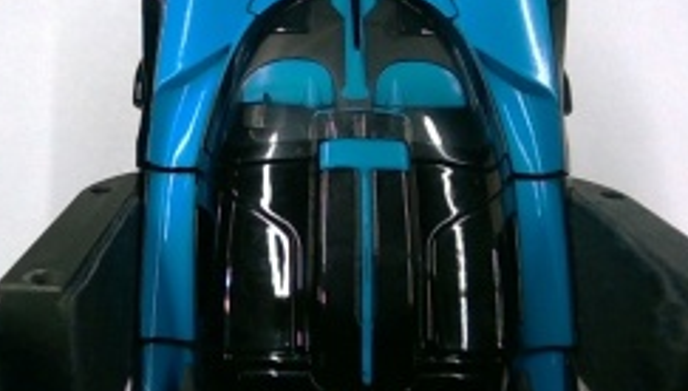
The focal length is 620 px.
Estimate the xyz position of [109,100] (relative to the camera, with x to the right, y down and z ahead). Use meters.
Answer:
(-0.059, -0.024, 0.149)

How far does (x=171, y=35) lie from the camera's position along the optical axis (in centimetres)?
7.9

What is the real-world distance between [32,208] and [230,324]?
94mm

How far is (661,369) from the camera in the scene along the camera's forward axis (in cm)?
6.6

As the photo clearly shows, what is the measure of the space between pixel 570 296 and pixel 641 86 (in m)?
0.10

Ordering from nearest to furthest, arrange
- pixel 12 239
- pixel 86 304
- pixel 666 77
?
pixel 86 304 → pixel 12 239 → pixel 666 77

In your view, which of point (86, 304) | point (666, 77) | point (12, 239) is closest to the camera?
point (86, 304)

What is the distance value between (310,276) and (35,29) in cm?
12.2

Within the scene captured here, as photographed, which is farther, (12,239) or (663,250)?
(12,239)

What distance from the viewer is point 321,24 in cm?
8.1

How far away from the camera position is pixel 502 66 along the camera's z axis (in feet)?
0.27

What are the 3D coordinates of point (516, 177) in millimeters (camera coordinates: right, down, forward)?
(21, -2, 79)

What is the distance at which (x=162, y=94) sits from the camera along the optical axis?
3.06 inches

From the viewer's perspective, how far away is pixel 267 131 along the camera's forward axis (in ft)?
0.25

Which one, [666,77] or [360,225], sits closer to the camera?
[360,225]

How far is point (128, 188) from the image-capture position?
0.259 feet

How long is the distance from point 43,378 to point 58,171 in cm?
9.7

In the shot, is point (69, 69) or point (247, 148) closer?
point (247, 148)

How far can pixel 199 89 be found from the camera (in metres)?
0.08

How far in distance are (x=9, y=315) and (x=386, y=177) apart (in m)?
0.04

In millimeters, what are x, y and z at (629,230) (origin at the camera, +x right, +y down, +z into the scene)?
(32, 4, 74)

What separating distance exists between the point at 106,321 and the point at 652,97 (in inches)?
5.76

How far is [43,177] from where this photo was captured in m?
0.14
